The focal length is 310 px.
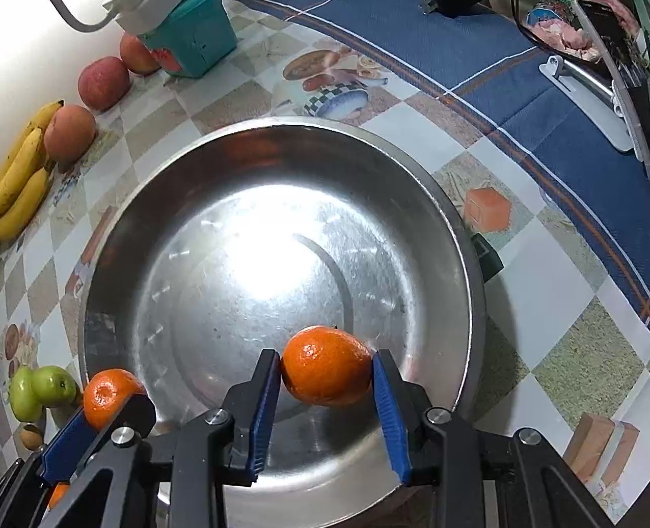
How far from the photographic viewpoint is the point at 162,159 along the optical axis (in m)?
0.230

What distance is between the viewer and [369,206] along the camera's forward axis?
176 mm

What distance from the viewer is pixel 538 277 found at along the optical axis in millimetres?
146

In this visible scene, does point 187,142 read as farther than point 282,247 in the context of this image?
Yes

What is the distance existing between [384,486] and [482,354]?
0.232 ft

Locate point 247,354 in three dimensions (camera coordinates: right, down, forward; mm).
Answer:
(-43, 50, 165)

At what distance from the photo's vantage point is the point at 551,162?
0.167 metres

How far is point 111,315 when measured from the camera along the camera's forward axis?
0.171 meters

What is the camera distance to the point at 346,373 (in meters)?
0.110

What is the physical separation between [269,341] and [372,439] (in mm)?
76

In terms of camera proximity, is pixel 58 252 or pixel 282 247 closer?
pixel 282 247

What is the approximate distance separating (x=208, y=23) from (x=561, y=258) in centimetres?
35.8

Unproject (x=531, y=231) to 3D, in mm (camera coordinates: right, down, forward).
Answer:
(121, -21, 155)

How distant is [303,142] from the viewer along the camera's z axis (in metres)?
0.182

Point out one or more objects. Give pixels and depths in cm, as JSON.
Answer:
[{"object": "large steel basin", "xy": [131, 214], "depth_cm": 18.2}]

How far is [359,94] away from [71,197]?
309 millimetres

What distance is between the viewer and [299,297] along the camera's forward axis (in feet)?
0.559
